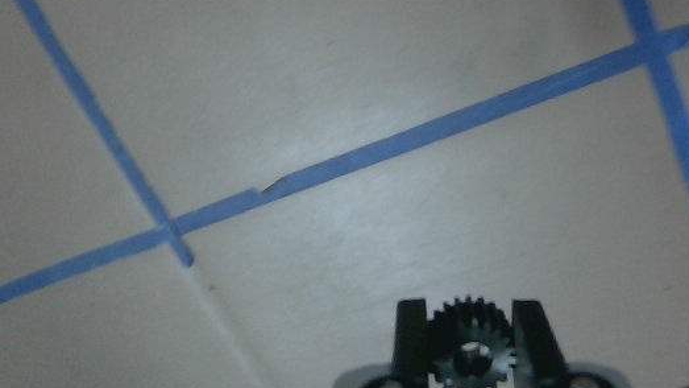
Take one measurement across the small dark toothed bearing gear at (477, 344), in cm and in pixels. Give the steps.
True size: about 1.8 cm
Edge pixels: (431, 350), (512, 341)
Size in the image = sqrt((512 - 431)^2 + (350 - 341)^2) = 81 px
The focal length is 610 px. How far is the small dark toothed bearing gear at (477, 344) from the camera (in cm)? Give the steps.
Depth = focal length * true size / size in the image = 610 * 1.8 / 81 = 13.6 cm
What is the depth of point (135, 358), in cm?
34.3
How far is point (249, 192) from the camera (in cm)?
29.7
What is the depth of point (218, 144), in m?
0.290
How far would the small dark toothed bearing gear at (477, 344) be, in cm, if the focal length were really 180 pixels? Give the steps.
Depth = focal length * true size / size in the image = 180 * 1.8 / 81 = 4.0 cm
